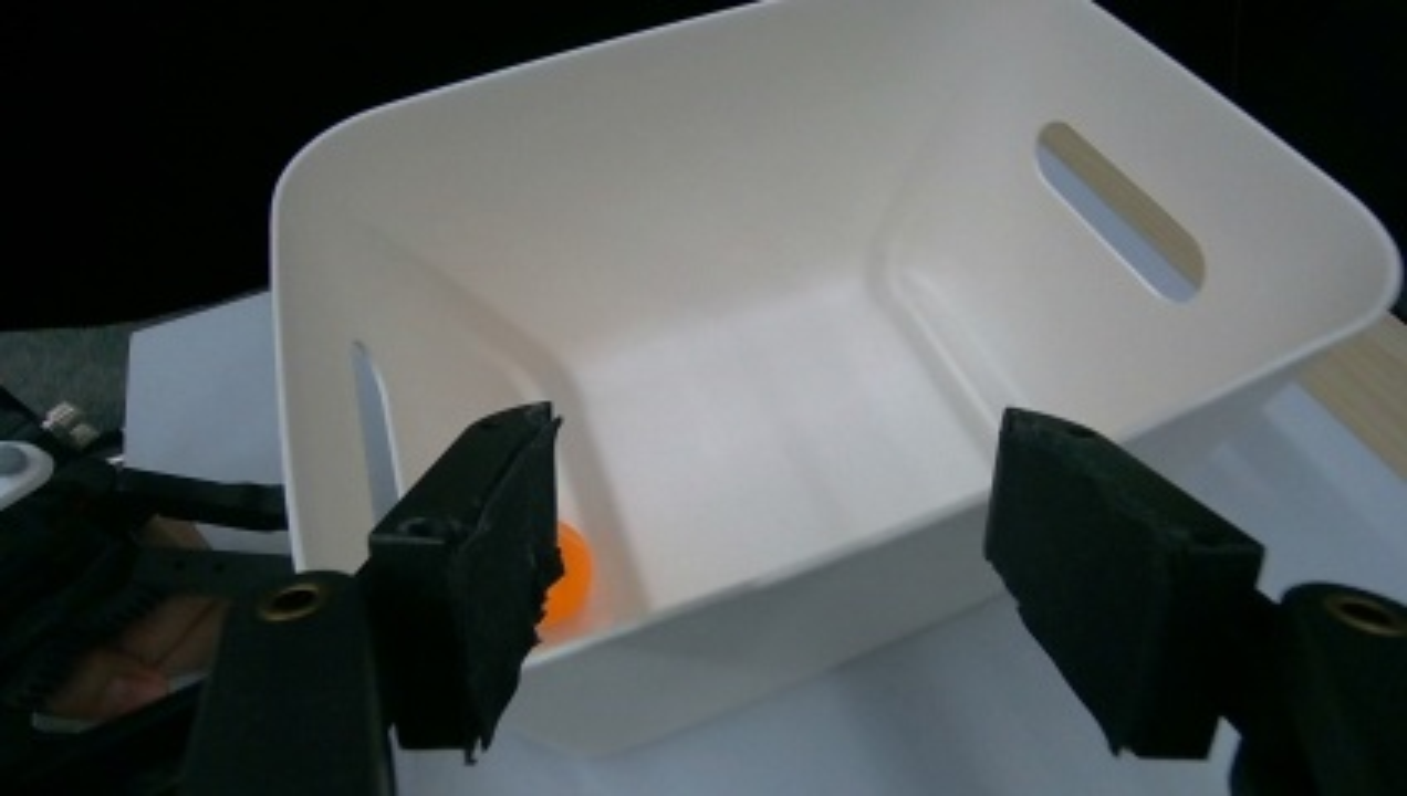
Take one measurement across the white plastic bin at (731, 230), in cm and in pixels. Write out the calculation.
True size ≈ 25.9 cm
Edges: (291, 492), (1322, 175)
Size in the image = √((1322 - 291)² + (492 - 175)²) = 1079 px
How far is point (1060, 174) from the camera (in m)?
0.402
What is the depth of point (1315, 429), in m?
0.310
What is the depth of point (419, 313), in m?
0.263
